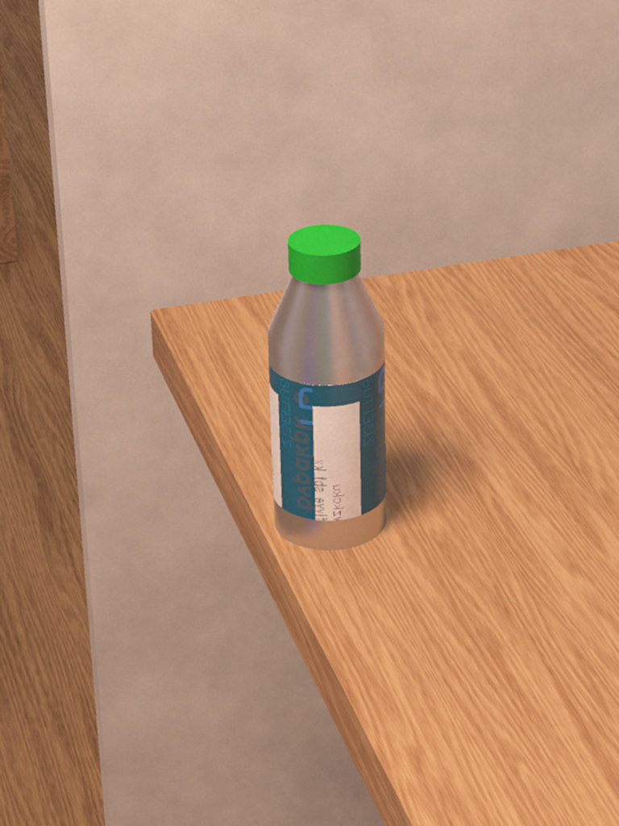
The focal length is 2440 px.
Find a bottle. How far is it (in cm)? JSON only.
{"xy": [327, 396], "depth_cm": 100.9}
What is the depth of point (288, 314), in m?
1.00
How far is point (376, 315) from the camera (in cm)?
101.5
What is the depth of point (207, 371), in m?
1.19
